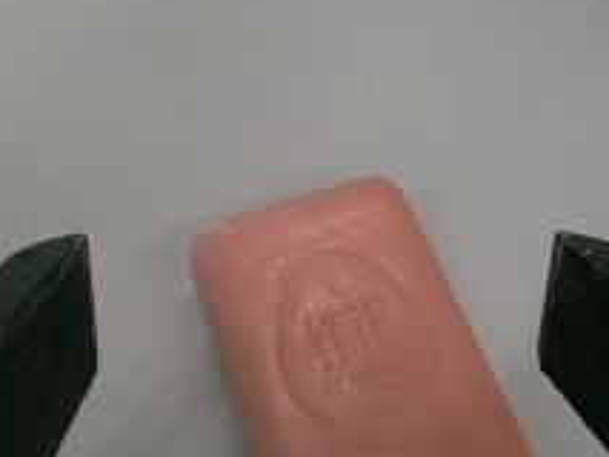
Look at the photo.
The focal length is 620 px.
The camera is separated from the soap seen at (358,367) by 128 mm.
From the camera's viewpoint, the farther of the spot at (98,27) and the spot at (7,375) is the spot at (98,27).
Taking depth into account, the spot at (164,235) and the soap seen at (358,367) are 68 mm apart.
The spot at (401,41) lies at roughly 200 mm from the camera.
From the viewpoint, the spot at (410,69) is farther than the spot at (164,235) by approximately 29 mm.
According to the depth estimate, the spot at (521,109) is 192 mm from the camera.
